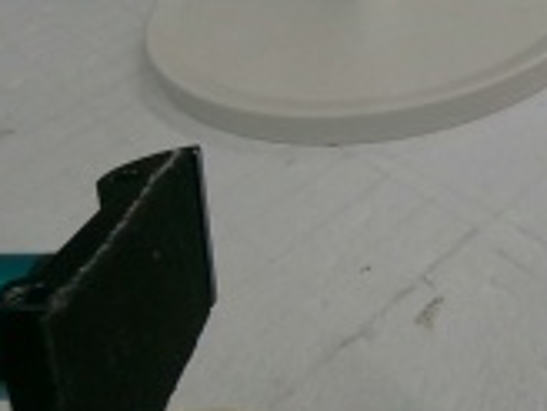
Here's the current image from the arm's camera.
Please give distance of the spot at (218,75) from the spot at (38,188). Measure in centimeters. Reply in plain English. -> About 7.5 cm, straight-line.
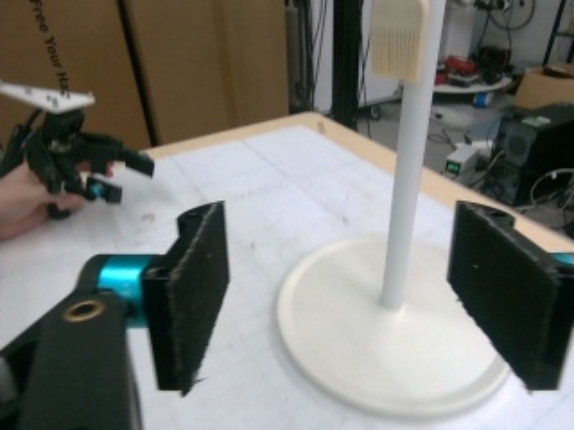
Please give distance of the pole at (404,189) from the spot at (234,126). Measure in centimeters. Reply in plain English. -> About 191.3 cm, straight-line.
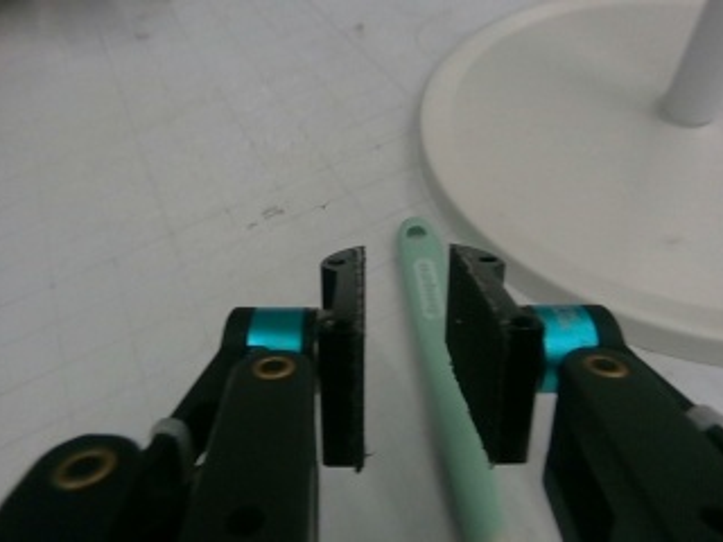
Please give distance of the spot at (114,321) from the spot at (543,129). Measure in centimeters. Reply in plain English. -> About 17.5 cm, straight-line.
